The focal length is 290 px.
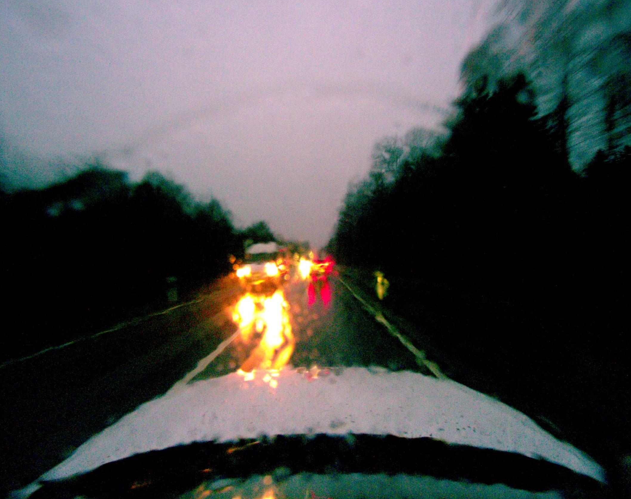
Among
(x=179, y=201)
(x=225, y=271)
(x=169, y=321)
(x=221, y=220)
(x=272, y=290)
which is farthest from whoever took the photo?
(x=221, y=220)

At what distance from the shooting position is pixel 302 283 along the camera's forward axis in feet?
69.8

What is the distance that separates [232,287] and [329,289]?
7.19 m

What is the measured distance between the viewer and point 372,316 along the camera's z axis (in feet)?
26.2

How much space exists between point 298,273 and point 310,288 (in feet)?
4.68

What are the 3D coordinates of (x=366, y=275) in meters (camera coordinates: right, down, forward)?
(1.98, 1.02, 11.34)

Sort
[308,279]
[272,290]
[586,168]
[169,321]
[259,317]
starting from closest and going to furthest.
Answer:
1. [259,317]
2. [169,321]
3. [586,168]
4. [272,290]
5. [308,279]

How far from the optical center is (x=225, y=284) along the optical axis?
19439 mm

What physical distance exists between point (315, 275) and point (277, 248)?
13.6ft

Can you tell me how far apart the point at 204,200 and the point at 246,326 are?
22.0 metres

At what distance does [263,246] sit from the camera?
18.9 metres

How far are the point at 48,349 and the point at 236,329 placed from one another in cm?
355

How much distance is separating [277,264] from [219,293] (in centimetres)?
415

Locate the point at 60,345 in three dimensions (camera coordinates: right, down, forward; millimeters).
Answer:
(-5108, 1892, 5766)

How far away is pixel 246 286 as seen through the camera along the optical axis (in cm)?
1685

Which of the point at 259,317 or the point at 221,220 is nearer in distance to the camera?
the point at 259,317

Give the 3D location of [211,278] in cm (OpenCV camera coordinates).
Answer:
(-1119, 310, 3103)

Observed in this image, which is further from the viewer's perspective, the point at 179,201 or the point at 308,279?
the point at 179,201

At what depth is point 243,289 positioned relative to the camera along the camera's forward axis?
1685 centimetres

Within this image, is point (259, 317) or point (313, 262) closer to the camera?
point (259, 317)

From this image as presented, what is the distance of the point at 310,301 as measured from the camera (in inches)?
830

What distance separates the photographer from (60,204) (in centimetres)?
1809

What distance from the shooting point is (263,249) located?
18.7 metres
